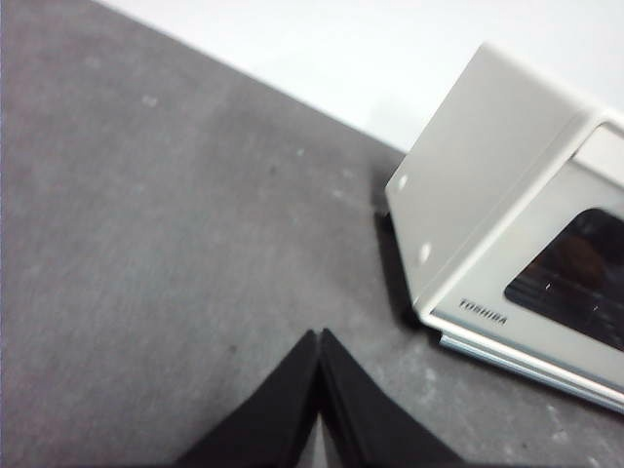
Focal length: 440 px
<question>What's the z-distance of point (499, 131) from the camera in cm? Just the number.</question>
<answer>32.4</answer>
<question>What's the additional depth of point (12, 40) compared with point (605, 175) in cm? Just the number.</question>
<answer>16.7</answer>
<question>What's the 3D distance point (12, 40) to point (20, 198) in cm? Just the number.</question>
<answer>25.0</answer>
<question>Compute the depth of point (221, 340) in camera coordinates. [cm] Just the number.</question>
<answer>26.3</answer>
